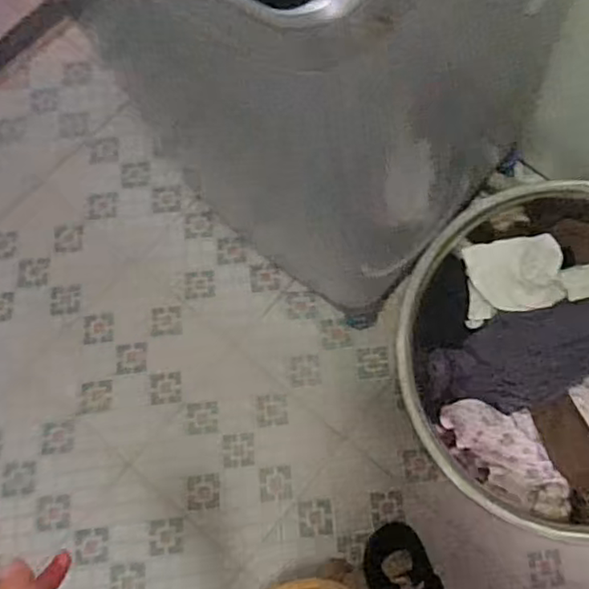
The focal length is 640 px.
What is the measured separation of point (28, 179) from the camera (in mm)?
1500

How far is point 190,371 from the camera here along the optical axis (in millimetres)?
1363

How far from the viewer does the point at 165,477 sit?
4.251 ft

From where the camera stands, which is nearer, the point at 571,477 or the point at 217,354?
the point at 571,477

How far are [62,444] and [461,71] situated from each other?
3.425 ft

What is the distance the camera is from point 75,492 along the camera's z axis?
1.303 metres

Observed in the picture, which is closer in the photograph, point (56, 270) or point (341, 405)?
point (341, 405)

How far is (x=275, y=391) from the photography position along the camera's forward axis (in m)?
1.324

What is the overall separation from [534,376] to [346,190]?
1.716ft

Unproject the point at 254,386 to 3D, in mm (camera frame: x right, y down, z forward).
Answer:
(-69, 181, 1336)

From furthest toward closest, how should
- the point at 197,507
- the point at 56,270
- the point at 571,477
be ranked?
the point at 56,270, the point at 197,507, the point at 571,477

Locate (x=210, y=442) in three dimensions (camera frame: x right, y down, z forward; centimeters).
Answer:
(-15.0, 28.2, 131.0)

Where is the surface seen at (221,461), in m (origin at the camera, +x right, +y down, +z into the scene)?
(-0.129, 0.316, 1.300)

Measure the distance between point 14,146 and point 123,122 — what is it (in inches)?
9.40

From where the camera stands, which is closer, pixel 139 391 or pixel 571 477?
pixel 571 477

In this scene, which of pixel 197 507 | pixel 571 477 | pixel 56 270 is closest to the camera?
pixel 571 477

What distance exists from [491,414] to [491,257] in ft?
0.979

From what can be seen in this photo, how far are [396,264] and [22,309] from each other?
77.2 centimetres

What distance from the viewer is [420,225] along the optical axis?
1.291 metres

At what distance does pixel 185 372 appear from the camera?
1.364 metres

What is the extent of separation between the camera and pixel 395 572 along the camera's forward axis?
3.723 ft

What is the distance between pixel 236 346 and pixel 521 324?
0.577m

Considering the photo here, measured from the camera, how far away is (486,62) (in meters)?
1.190
